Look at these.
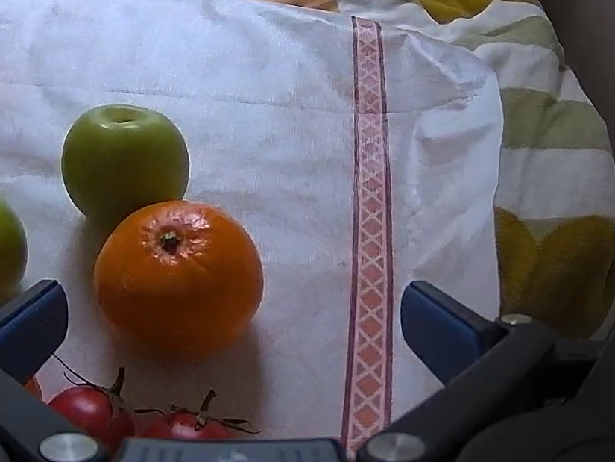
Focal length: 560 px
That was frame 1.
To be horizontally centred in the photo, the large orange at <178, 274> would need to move right.
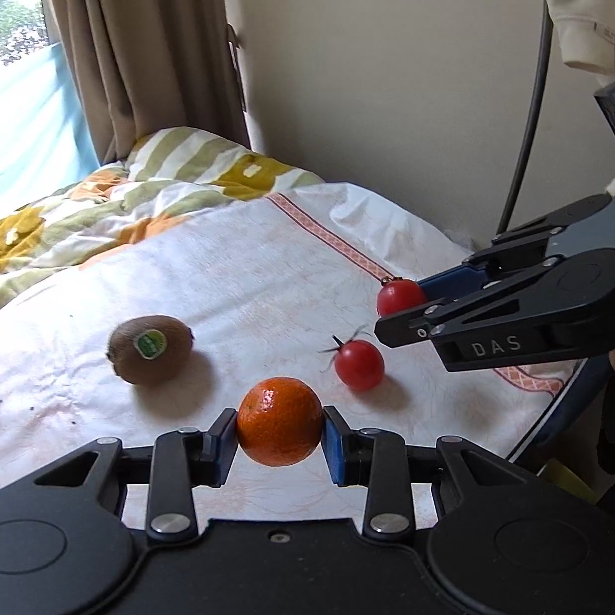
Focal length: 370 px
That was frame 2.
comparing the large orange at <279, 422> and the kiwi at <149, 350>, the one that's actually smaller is the large orange.
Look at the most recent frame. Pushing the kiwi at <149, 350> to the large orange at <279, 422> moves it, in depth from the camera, closer
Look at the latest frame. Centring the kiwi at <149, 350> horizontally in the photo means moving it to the right.
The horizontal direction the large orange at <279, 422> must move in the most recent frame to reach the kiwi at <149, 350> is left.
